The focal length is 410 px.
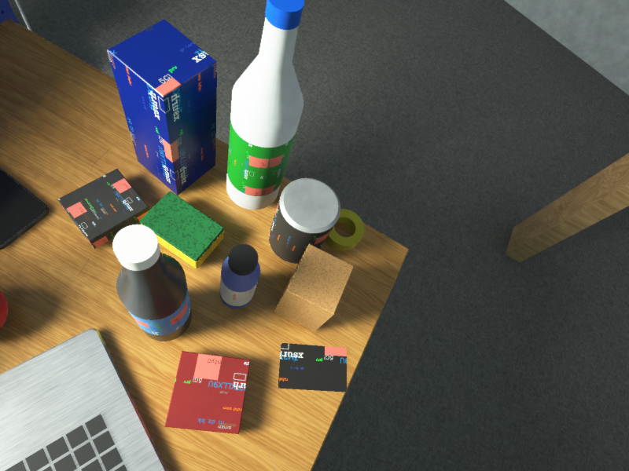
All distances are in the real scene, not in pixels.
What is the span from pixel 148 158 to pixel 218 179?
0.098 m

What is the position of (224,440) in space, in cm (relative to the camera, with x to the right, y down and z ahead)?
(-10.1, 23.0, 46.3)

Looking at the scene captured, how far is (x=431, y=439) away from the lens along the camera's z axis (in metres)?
1.378

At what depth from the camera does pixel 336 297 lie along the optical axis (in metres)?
0.457

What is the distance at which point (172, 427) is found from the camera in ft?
1.433

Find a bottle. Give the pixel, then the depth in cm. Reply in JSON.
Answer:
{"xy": [239, 276], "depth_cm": 43.0}

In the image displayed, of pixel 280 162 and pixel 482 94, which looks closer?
pixel 280 162

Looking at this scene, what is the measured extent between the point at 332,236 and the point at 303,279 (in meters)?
0.133

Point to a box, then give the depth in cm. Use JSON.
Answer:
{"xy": [168, 103], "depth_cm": 41.1}

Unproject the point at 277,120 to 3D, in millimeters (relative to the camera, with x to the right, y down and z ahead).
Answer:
(-38, -117, 419)

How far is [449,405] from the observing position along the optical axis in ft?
4.719

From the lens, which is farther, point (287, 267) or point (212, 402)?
point (287, 267)

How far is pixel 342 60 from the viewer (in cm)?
201.2

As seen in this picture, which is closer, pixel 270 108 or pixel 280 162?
pixel 270 108

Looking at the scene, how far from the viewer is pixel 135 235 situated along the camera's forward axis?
30.0cm

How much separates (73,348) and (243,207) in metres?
0.266

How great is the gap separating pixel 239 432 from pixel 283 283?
185 mm

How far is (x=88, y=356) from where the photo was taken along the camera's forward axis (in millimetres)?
456

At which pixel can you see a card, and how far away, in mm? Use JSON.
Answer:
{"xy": [312, 367], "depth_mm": 516}

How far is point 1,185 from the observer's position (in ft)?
1.687

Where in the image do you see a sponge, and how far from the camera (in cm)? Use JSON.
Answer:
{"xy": [183, 229], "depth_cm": 51.7}
